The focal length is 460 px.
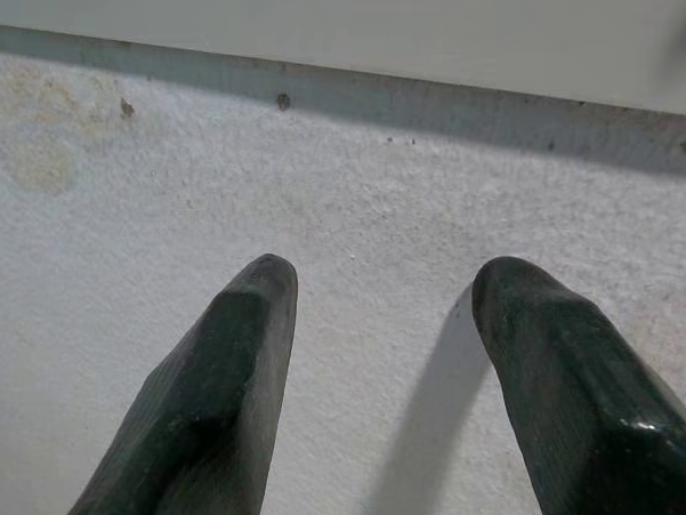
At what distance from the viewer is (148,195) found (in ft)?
0.447

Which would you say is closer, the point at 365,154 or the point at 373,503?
the point at 365,154

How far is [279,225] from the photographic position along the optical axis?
0.393ft

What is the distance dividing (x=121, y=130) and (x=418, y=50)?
0.292 feet

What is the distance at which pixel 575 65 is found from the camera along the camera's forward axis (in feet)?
0.242

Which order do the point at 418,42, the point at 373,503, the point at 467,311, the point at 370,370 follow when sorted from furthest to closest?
the point at 373,503, the point at 370,370, the point at 467,311, the point at 418,42

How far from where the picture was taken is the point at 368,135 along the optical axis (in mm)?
98

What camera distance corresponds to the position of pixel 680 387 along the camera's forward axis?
0.091 meters

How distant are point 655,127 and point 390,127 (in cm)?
4.7

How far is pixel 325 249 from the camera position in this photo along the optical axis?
0.383 feet

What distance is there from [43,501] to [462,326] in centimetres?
34.6

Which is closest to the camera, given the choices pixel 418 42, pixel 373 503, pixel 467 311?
pixel 418 42

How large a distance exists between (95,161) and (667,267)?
150mm

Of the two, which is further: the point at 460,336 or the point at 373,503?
the point at 373,503

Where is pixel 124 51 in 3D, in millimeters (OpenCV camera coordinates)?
(-55, -52, 116)

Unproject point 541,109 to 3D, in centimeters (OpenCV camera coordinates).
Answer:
(3.6, -2.7, 8.1)

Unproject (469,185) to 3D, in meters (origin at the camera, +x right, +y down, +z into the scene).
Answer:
(0.026, -0.015, 0.093)

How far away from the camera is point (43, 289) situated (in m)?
0.188

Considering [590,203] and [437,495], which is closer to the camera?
[590,203]

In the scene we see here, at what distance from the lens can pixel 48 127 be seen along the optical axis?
14.1 centimetres

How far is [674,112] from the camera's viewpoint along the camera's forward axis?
0.235 ft

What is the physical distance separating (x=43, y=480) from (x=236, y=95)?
0.308 meters

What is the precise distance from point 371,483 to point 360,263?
0.275ft
